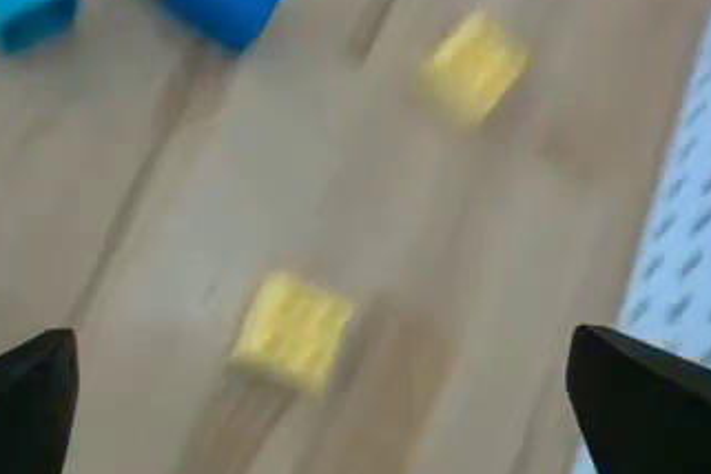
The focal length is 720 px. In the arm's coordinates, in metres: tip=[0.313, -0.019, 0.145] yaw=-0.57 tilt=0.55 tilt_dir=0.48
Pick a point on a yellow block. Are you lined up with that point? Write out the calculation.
Yellow block: pixel (297, 315)
Where the gripper would land: (165, 336)
Offset right in the picture ≈ 0.044 m
Offset up in the picture ≈ 0.007 m
Picture right, in the arm's axes = (cos(yaw), sin(yaw)) = (cos(-0.57), sin(-0.57)) = (0.842, -0.540)
Picture up, in the arm's axes = (-sin(yaw), cos(yaw)) = (0.540, 0.842)
Move = offset right × picture right + offset up × picture up = 0.044 × (0.842, -0.540) + 0.007 × (0.540, 0.842) = (0.041, -0.018) m
Target = tip + move = (0.313, -0.019) + (0.041, -0.018) = (0.354, -0.037) m
Length of the move = √(0.041² + (-0.018)²) = 0.045 m
Lined up (within 0.02 m)? 0.045 ≥ 0.02, so no
